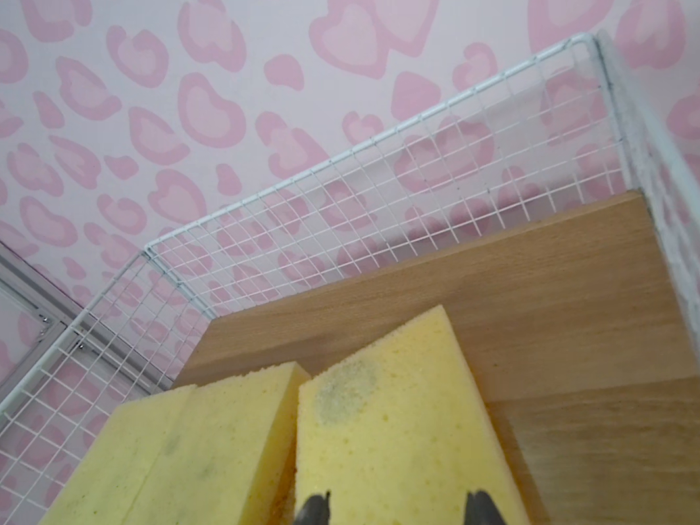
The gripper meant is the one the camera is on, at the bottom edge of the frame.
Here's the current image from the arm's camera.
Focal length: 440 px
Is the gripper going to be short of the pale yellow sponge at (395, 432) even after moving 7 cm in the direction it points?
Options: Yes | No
No
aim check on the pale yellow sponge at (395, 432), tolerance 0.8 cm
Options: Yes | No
No
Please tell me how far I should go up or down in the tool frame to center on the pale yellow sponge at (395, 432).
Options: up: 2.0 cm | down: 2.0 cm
down: 2.0 cm
